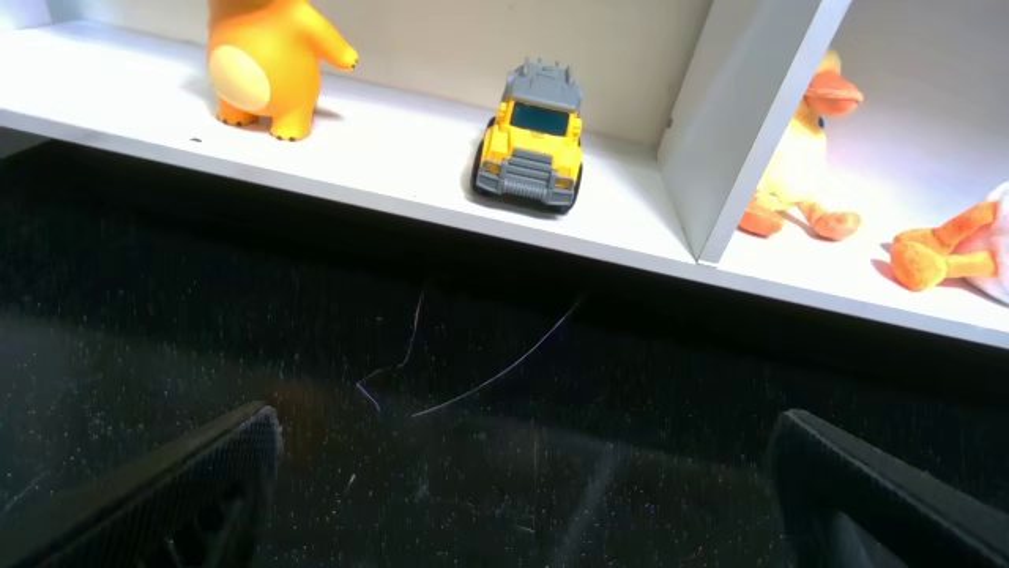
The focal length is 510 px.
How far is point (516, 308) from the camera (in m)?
0.38
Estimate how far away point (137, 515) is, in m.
0.07
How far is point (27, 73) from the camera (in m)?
0.34
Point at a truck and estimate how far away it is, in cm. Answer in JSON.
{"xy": [527, 164], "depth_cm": 26.9}
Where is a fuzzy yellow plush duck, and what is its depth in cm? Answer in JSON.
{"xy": [796, 179], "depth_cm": 33.6}
